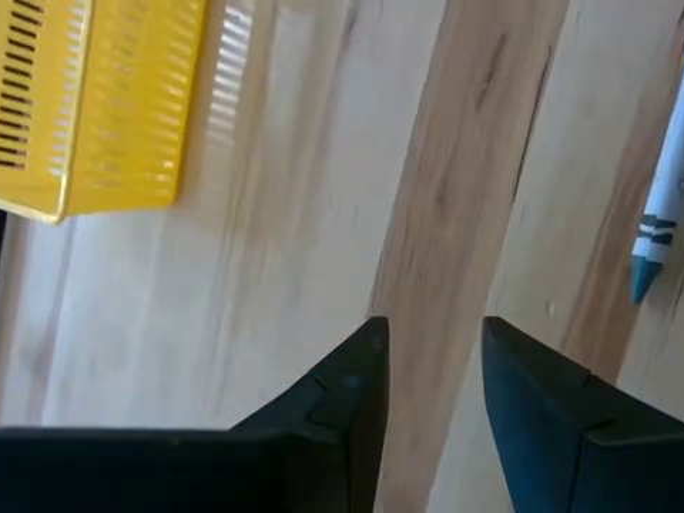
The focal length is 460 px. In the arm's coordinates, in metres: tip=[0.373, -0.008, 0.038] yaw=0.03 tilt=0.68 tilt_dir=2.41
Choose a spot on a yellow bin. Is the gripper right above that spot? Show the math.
Yellow bin: pixel (83, 63)
Spot straight below the gripper: (502, 330)
Offset right in the picture ≈ -0.144 m
Offset up in the picture ≈ 0.102 m
Picture right, in the arm's axes = (cos(yaw), sin(yaw)) = (cos(0.03), sin(0.03)) = (1.000, 0.030)
Picture up, in the arm's axes = (-sin(yaw), cos(yaw)) = (-0.030, 1.000)
Move = offset right · picture right + offset up · picture up = -0.144 · (1.000, 0.030) + 0.102 · (-0.030, 1.000) = (-0.147, 0.098) m
New position = tip + move = (0.373, -0.008) + (-0.147, 0.098) = (0.226, 0.090) m
Distance to move = √((-0.147)² + 0.098²) = 0.177 m
Lined up (within 0.02 m)? 0.177 ≥ 0.02, so no
